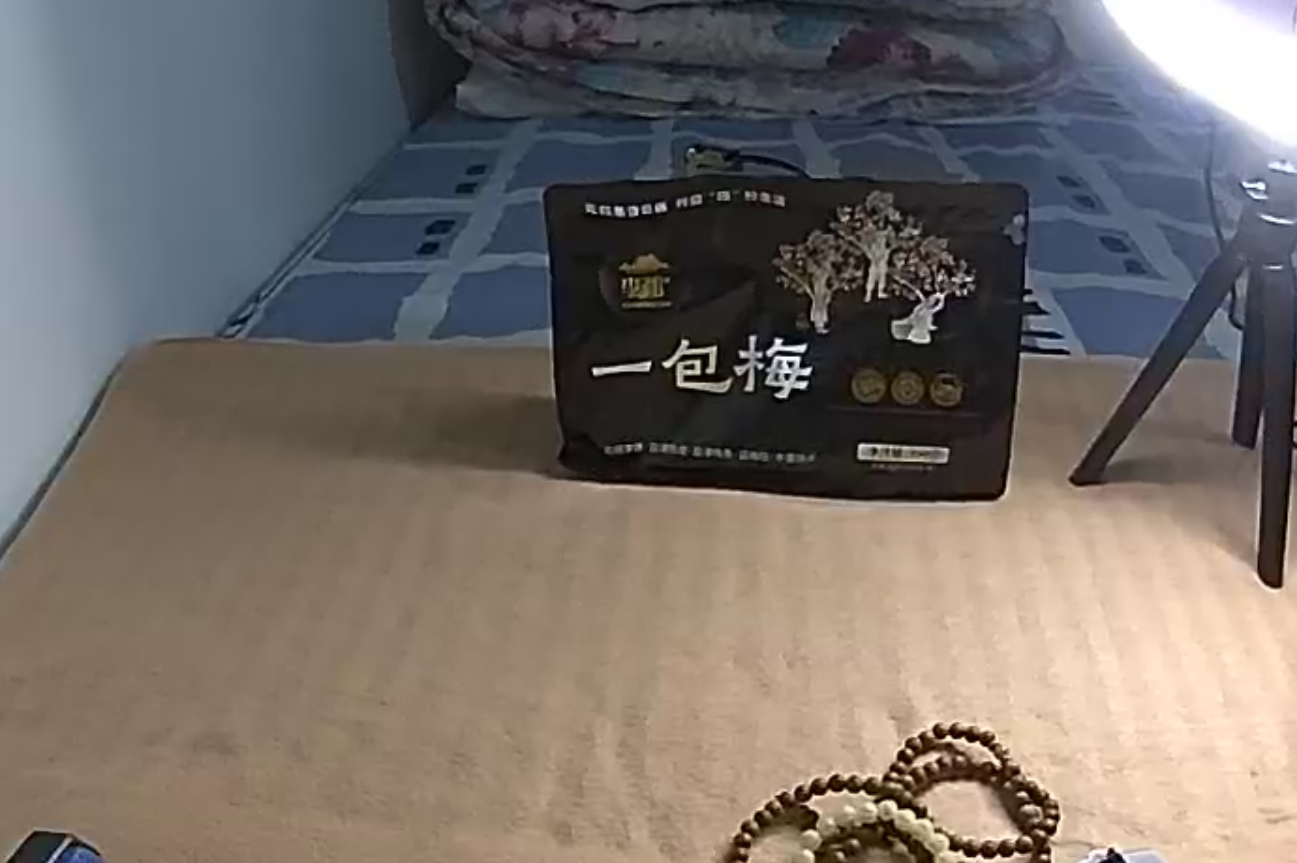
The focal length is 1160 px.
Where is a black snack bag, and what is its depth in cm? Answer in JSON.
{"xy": [766, 334], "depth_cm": 56.9}
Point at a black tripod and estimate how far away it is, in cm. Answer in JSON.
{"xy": [1256, 257], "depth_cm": 48.7}
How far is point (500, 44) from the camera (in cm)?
118.1
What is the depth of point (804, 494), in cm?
58.6
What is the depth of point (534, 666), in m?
0.487
